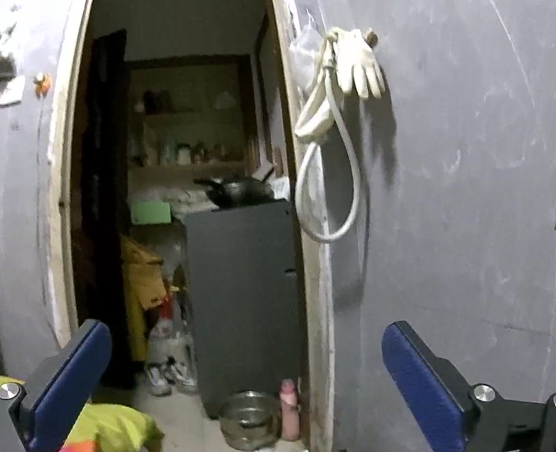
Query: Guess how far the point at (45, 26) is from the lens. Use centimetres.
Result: 71.9
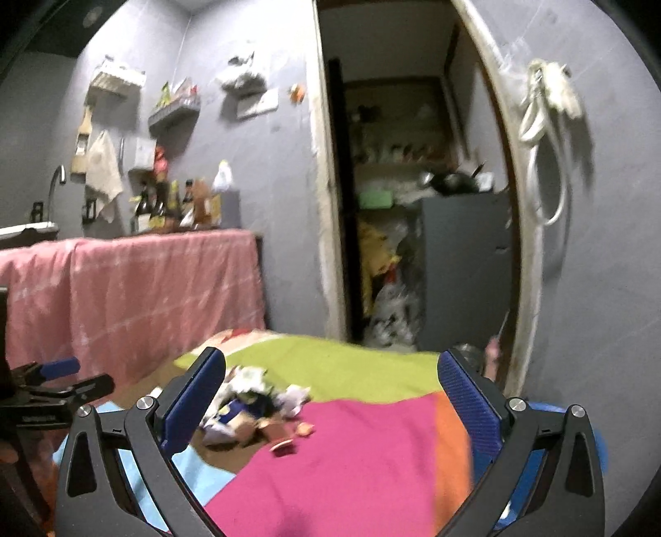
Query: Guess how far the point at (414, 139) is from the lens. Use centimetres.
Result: 180.3
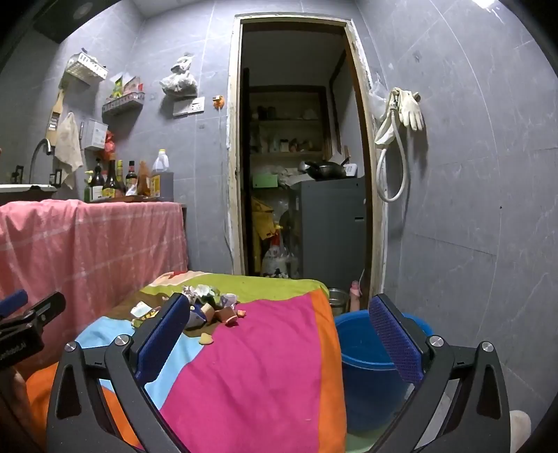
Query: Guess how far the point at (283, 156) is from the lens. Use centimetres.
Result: 217.4
